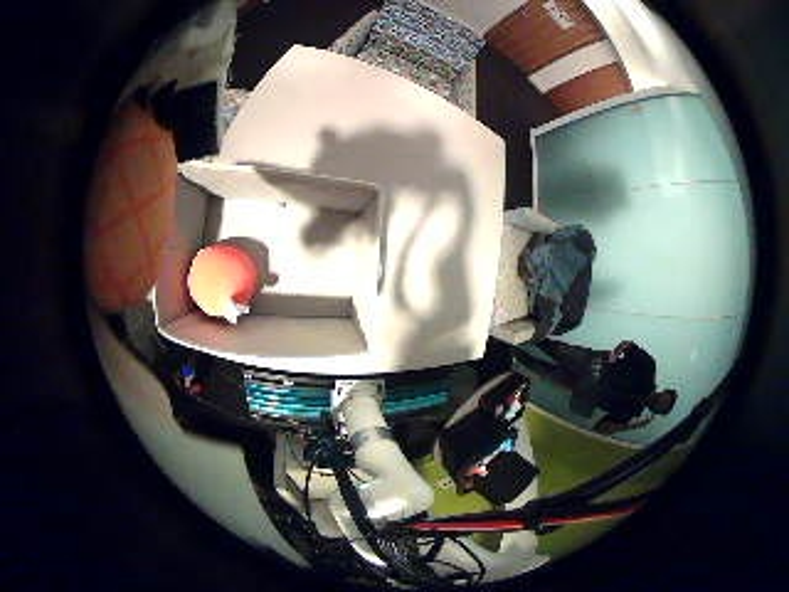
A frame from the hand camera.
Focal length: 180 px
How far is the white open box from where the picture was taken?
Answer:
The scene depth at the white open box is 32.9 centimetres.
